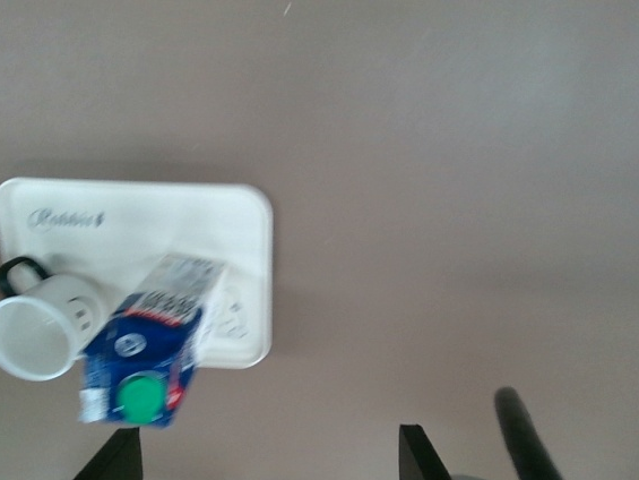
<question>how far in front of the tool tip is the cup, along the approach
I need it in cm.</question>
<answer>32.3</answer>
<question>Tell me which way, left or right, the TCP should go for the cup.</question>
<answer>left</answer>
